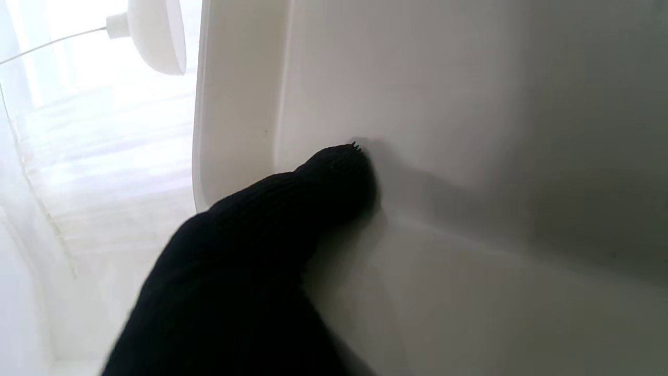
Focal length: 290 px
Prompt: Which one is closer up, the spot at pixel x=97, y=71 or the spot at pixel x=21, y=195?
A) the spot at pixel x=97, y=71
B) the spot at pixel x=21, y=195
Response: A

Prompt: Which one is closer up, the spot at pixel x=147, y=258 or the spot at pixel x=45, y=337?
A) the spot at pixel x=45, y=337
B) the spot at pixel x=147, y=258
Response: B

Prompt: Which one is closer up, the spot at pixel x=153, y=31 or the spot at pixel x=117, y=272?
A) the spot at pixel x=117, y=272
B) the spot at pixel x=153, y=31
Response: B

